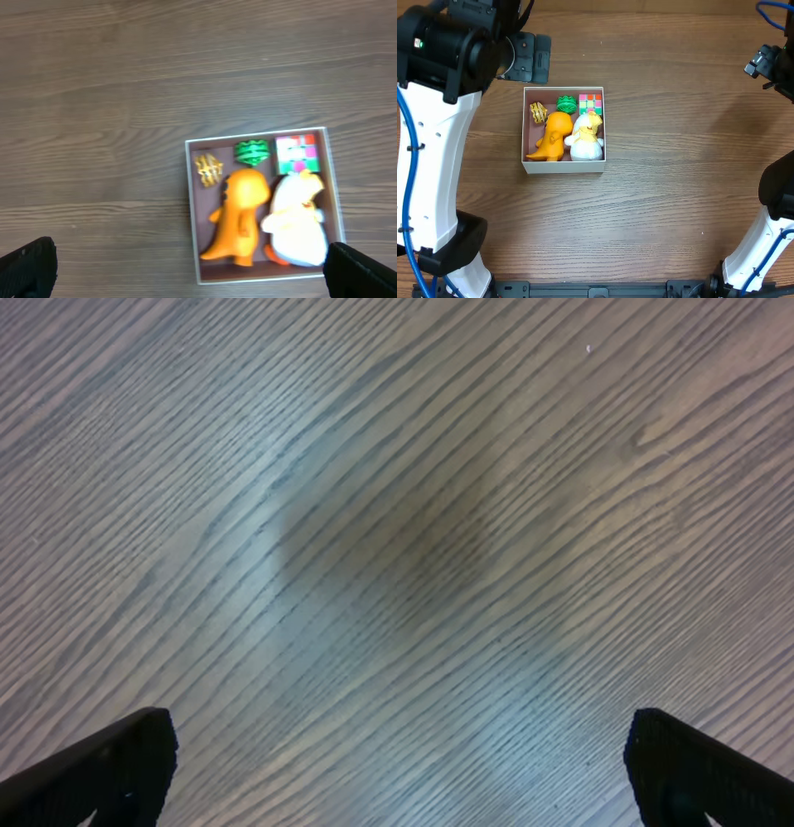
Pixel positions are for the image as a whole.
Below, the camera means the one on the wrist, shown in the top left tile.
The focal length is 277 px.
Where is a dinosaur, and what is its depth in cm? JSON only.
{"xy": [235, 217], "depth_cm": 39.1}
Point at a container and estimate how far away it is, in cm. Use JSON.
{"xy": [205, 201], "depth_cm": 45.6}
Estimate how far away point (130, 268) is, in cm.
45.0
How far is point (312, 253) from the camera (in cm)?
35.6
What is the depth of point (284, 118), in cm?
46.5
